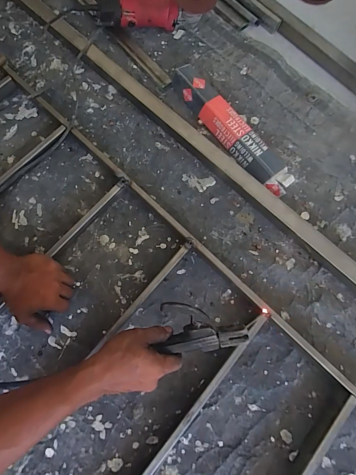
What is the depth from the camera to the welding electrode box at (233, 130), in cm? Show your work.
Opposite edges: (174, 72), (286, 189)
Real span across the line of sight ≈ 34.2 cm
Apparent span = √((286 - 174)² + (189 - 72)²) = 162 px
Focal length ≈ 290 px
Depth = focal length · real span / apparent span = 290 · 34.2 / 162 = 61.2 cm
